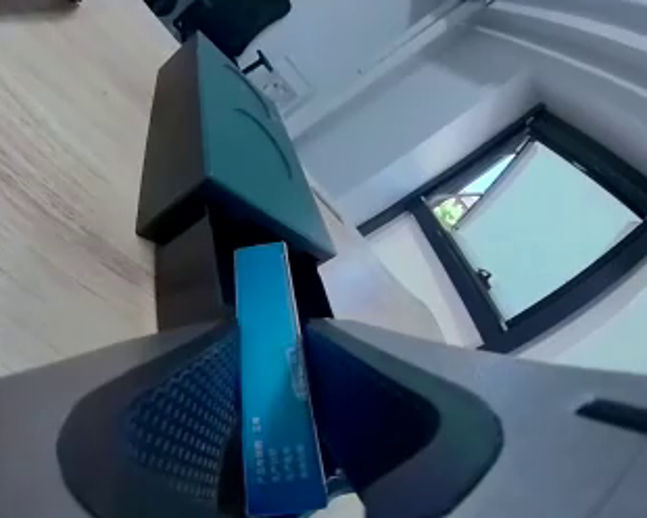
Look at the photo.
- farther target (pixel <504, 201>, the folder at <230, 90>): no folder in this image
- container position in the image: <228, 155>
